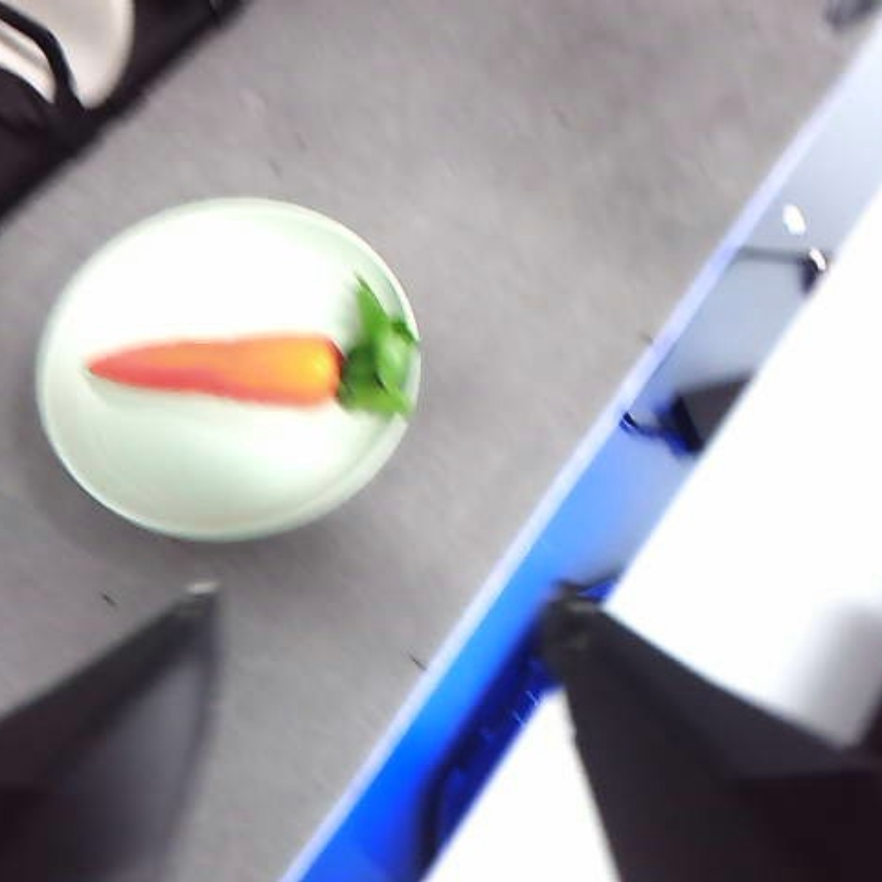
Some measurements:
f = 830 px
Q1. How far must you still advance to be level with the plate at (193, 467)? Don't use digits.
A1. thirty centimetres

Q2. Could you work out how far sideways the hand must move to line up with the carrot at (267, 368)? Don't use digits.
A2. six centimetres to the left

Q3. How far should the end effector advance along its axis to be level with the carrot at (267, 368)? Don't use digits.
A3. thirty-one centimetres

Q4. Right or left: which way to slide the gripper toward the plate at (193, 467)?
A4. left

